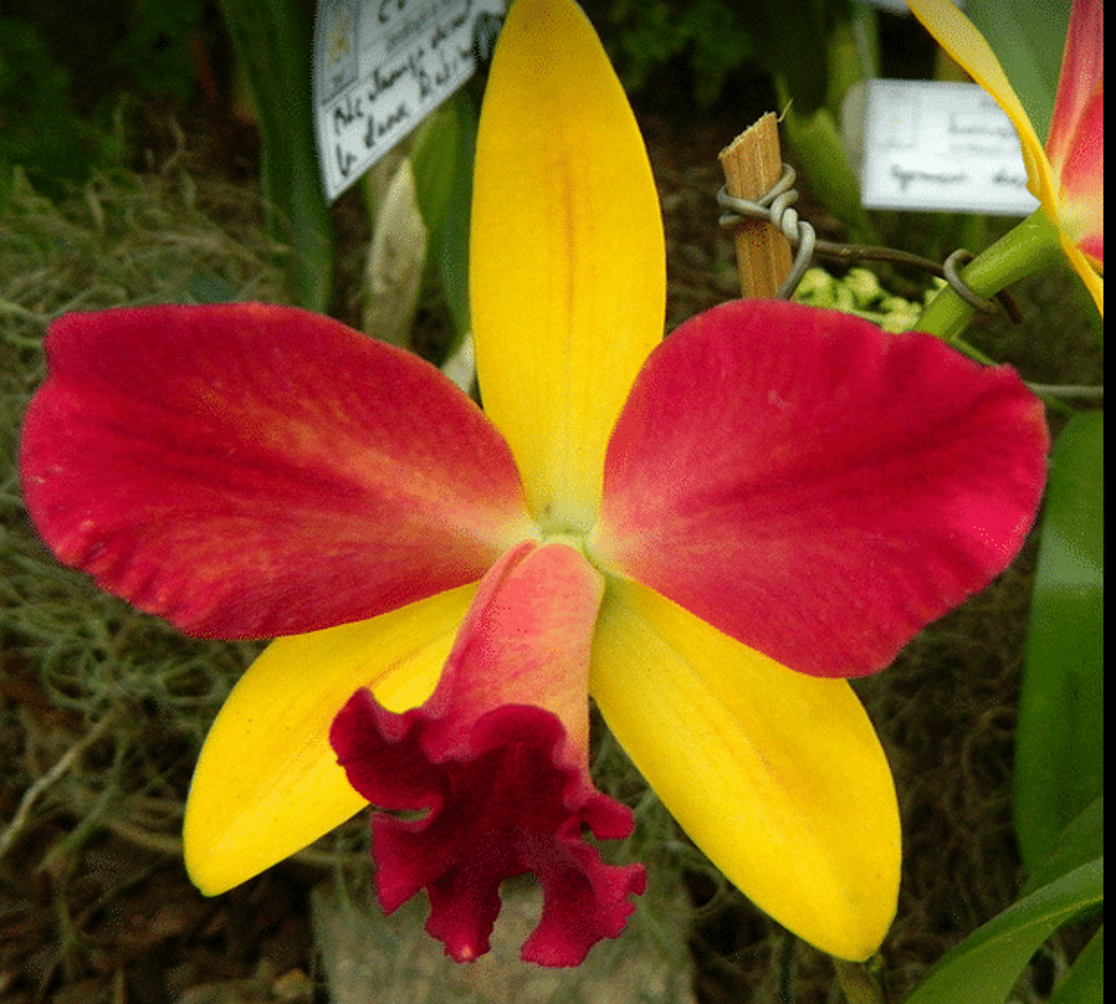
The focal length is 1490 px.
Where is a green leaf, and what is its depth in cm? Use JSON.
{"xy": [1062, 649], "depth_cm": 24.4}
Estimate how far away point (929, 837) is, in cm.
30.2
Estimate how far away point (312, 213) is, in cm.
29.4
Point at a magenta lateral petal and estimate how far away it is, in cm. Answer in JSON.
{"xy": [262, 467], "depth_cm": 17.2}
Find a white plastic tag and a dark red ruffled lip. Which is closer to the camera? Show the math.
White plastic tag: at (940, 150), depth ~ 28.5 cm
Dark red ruffled lip: at (500, 772), depth ~ 16.7 cm
Compare the depths: 16.7 < 28.5
Answer: dark red ruffled lip
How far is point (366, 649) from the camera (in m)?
0.189
